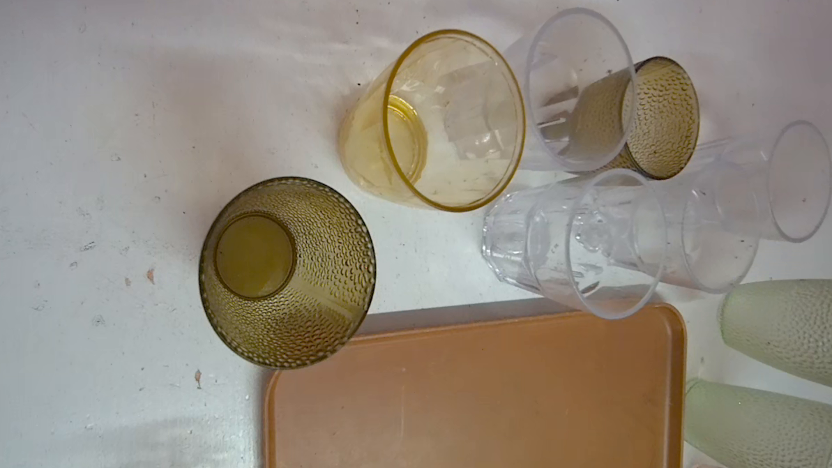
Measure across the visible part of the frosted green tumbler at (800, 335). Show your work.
Physical size ≈ 7.3 cm
Edges: (795, 374), (808, 280)
Apparent size = √((808 − 795)² + (374 − 280)²) = 95 px
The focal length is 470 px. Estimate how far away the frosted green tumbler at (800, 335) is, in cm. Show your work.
Depth = focal length × physical size ÷ apparent size = 470 × 7.3 ÷ 95 = 36.1 cm
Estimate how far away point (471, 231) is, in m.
0.345
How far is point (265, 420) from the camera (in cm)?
28.2
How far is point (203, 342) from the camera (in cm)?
27.8
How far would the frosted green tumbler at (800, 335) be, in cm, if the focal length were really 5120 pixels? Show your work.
Depth = focal length × physical size ÷ apparent size = 5120 × 7.3 ÷ 95 = 393.4 cm
